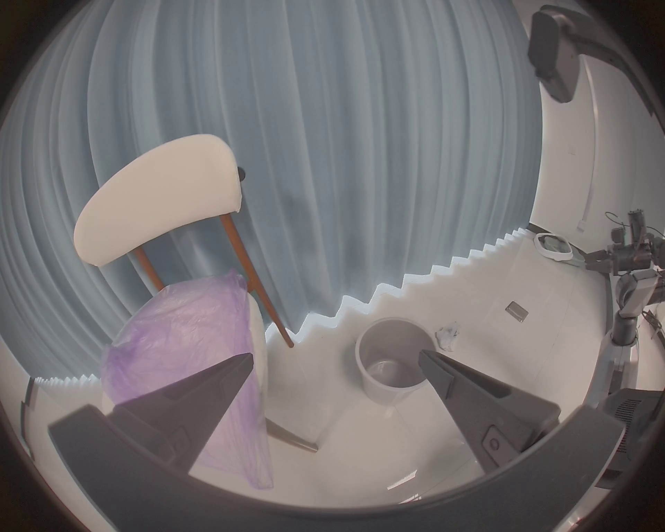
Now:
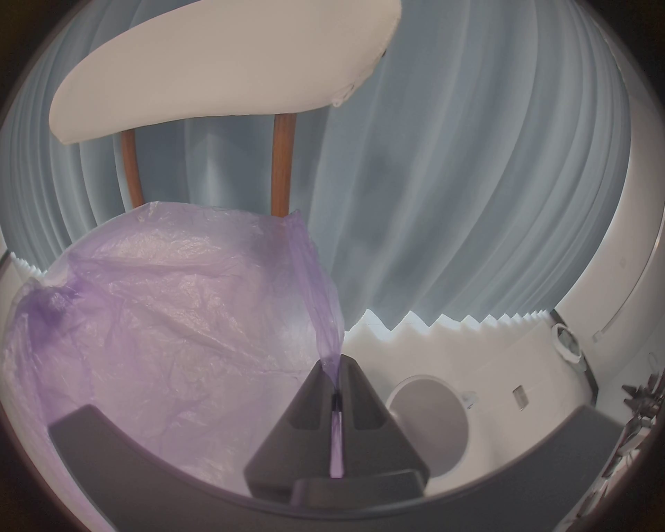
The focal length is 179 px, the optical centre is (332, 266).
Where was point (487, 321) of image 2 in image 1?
[457, 263]
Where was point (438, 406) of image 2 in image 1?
[411, 339]
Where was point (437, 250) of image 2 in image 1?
[362, 232]
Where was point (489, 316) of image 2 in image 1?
[455, 257]
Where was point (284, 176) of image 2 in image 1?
[237, 240]
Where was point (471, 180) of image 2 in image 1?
[356, 177]
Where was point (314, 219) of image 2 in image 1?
[267, 252]
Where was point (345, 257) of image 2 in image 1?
[303, 265]
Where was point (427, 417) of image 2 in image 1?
[411, 352]
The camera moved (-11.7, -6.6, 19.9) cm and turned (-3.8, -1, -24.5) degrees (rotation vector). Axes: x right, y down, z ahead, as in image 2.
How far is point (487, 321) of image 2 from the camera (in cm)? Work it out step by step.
Same point in image 1: (457, 263)
Lens distortion: too large to triangulate
Estimated depth ≈ 83.5 cm
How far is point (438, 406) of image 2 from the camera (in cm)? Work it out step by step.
Same point in image 1: (411, 339)
Lens distortion: too large to triangulate
Estimated depth ≈ 33.5 cm
